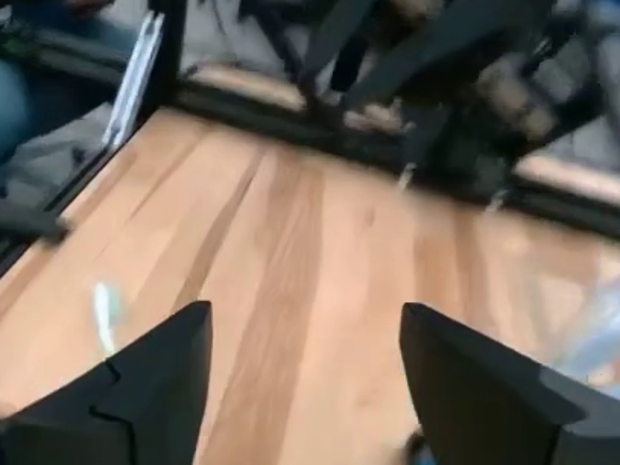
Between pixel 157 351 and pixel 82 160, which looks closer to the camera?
pixel 157 351

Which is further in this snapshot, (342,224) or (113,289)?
(342,224)

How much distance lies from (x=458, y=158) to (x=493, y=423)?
544 mm

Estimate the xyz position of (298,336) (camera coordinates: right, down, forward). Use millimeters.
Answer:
(-10, 80, 378)

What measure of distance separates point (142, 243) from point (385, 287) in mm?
216

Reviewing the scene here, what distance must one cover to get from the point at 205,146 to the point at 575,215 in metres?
0.438

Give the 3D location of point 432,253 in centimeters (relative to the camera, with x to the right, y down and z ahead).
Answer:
(11.9, 2.1, 50.2)

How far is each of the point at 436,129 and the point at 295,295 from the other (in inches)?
11.83

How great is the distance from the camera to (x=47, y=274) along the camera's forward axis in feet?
1.164

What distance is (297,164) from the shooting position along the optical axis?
22.21 inches

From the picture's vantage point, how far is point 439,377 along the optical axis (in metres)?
0.087

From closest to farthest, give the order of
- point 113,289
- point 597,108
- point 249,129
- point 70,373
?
point 597,108
point 70,373
point 113,289
point 249,129

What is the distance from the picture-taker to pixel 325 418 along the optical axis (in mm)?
331

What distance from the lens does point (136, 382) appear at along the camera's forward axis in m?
0.066

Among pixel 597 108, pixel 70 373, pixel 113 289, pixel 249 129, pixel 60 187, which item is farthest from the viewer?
pixel 249 129

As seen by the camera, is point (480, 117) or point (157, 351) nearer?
point (157, 351)

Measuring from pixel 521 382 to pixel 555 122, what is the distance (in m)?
0.190

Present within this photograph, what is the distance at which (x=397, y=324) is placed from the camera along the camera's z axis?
1.363 feet

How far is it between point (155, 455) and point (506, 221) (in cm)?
57.6

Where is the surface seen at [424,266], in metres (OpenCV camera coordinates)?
(0.108, 0.033, 0.483)

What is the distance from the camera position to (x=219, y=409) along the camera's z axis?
0.314m

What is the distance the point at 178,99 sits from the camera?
0.582 m

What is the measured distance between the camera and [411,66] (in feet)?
0.602
